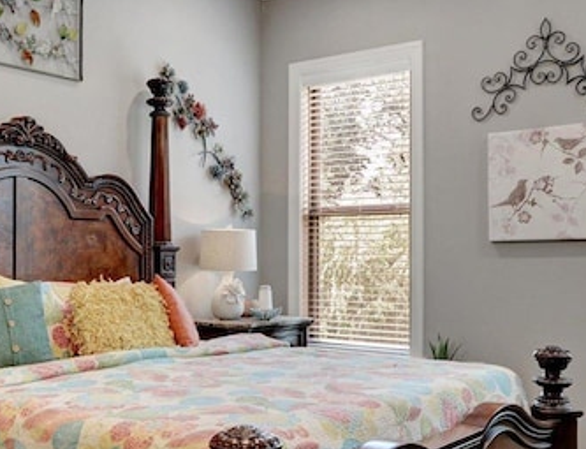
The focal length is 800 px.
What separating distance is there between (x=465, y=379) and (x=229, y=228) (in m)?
2.45

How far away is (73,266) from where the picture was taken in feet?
13.2

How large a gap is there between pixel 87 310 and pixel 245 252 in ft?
5.09

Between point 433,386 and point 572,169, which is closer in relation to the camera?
point 433,386

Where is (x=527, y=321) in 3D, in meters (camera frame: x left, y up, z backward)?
(-1.29, -0.54, -4.54)

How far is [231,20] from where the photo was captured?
537 centimetres

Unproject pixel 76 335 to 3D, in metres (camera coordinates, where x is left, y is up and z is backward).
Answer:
(0.91, -0.47, -3.29)

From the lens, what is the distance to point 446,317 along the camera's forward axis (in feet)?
15.8

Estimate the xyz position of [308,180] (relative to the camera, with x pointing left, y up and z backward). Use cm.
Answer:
(-10, 30, -546)

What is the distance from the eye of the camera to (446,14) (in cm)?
488

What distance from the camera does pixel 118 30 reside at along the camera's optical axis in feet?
14.8

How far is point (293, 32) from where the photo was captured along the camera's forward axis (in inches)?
217

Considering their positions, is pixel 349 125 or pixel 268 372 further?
pixel 349 125

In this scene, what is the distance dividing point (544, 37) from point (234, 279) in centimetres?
223

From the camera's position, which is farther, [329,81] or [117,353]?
[329,81]

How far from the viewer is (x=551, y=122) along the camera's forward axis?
4.50 meters

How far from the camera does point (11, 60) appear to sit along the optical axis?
12.8ft

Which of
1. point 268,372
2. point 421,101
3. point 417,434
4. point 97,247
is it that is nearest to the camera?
point 417,434

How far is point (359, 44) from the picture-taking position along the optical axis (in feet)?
17.0

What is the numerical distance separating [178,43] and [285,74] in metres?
0.89

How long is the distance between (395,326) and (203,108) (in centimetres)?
183

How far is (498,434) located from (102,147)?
8.65ft

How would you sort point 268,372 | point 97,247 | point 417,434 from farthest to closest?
point 97,247 → point 268,372 → point 417,434
